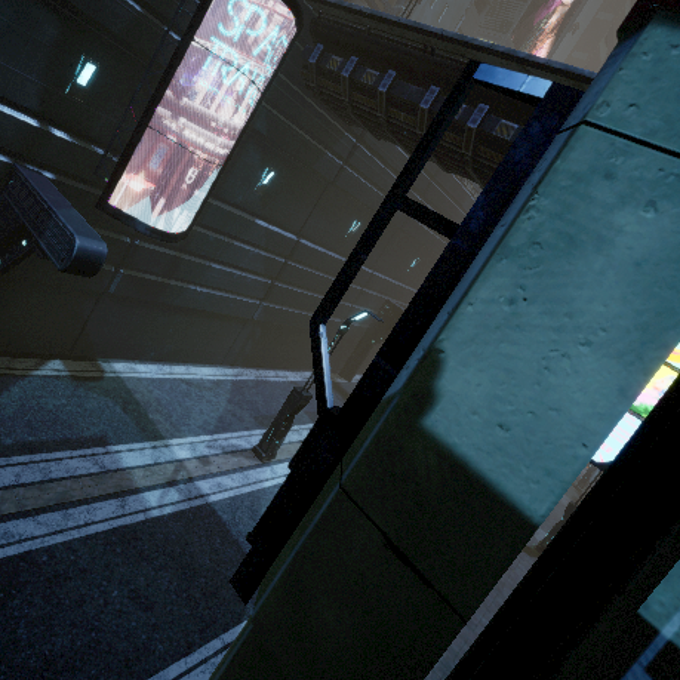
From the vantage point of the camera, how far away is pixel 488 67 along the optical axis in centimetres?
252

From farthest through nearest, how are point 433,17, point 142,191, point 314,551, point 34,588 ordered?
point 433,17
point 142,191
point 34,588
point 314,551

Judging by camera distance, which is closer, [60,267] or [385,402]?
[385,402]

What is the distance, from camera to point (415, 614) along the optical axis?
2176 millimetres

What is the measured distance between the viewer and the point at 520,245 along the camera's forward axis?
2042 mm

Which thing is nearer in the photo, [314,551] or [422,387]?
[422,387]

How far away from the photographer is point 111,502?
10465 millimetres

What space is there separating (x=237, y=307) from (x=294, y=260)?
281 cm

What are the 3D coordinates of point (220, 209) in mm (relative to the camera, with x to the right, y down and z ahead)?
(-3638, -3992, 14061)

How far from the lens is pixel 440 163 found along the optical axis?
12.1 m

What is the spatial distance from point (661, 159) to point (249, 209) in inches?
569

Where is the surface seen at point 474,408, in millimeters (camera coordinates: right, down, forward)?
(587, 286, 2100)

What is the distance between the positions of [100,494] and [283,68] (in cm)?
1162

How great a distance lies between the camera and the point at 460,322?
2161 mm

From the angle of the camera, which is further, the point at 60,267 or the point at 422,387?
the point at 60,267

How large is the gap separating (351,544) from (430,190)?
21369 millimetres

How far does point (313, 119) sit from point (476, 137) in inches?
253

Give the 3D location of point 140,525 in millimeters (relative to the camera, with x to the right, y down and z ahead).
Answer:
(-4156, 3791, 10374)

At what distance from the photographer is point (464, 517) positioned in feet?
6.87

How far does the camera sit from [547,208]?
1.99 meters

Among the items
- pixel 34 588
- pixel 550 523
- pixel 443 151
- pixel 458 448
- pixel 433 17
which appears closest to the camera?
pixel 458 448

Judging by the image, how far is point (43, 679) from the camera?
285 inches

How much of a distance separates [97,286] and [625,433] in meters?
13.4
